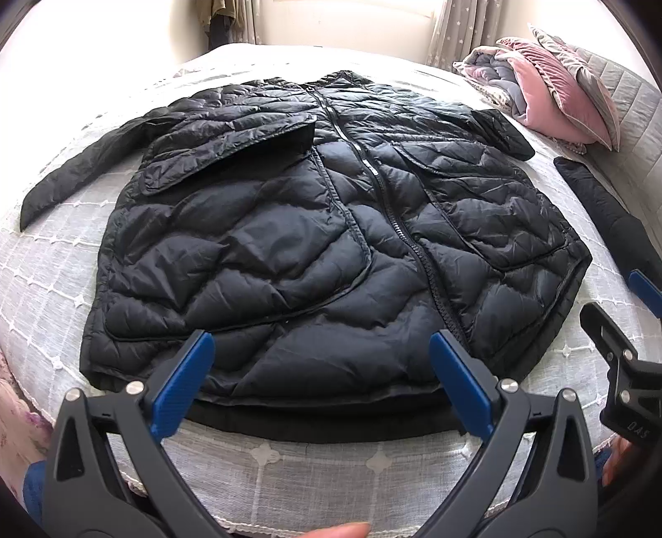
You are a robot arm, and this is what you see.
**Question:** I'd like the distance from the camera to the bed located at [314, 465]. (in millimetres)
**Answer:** The depth is 121 mm.

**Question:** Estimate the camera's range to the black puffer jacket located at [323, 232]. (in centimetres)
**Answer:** Estimated at 18.1 cm.

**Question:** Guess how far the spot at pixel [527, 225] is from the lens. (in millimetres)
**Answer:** 201 mm, roughly.

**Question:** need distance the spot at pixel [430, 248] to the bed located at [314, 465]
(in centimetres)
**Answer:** Straight line: 16.7 cm.

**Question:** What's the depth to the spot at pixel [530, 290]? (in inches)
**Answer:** Close to 6.6 in.

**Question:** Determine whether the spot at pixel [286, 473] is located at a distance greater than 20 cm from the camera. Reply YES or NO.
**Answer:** NO

